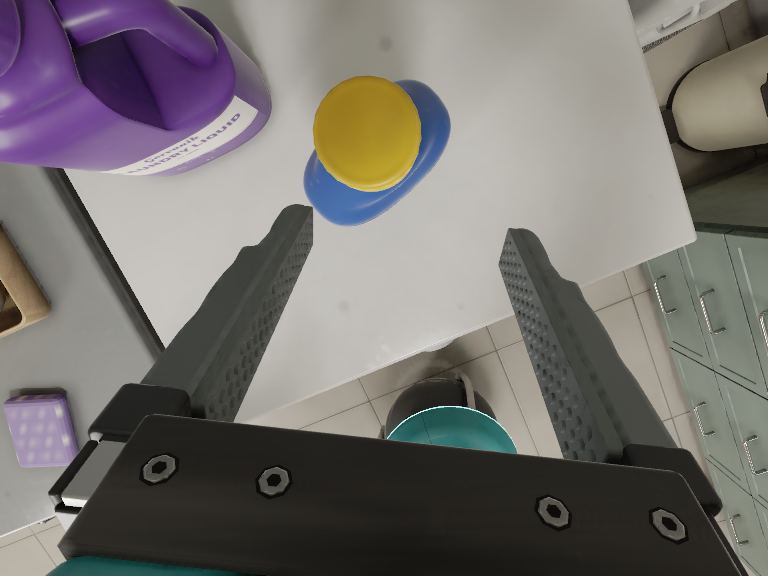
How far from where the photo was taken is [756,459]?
1.075m

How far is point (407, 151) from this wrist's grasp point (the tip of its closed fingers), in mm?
46

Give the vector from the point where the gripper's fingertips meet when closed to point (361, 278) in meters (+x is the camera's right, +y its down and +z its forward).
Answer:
(-0.035, 0.010, 0.306)

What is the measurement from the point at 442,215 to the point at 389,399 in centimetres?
106.7

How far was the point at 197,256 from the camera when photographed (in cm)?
47.2

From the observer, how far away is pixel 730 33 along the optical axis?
46.21 inches

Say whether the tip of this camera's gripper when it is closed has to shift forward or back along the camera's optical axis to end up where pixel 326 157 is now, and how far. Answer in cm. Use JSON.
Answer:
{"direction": "forward", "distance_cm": 2.3}

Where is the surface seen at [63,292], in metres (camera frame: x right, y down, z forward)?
(-0.366, 0.005, 0.483)

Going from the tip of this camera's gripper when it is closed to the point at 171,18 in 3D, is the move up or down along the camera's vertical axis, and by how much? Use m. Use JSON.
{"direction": "up", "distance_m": 0.141}

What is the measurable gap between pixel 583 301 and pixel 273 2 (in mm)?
444

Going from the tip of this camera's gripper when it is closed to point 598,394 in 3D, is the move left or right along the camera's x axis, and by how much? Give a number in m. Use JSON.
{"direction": "right", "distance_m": 0.036}

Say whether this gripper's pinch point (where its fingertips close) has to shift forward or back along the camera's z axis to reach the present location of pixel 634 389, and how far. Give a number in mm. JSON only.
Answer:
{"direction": "back", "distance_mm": 75}

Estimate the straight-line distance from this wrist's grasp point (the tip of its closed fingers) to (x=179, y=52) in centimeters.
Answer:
24.0

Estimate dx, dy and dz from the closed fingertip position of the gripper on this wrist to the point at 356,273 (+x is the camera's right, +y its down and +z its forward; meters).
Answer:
(-0.040, 0.004, 0.305)

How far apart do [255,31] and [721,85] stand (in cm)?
112.8

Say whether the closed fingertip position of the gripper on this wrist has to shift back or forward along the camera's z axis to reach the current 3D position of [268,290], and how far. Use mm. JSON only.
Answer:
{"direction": "back", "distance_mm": 54}

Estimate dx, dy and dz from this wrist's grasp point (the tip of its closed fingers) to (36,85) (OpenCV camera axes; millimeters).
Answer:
(-189, -84, 52)

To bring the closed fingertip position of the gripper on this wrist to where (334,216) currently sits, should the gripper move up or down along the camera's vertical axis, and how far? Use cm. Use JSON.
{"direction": "up", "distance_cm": 2.7}

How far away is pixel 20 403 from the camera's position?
1.616 feet

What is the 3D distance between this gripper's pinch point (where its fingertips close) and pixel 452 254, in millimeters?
306
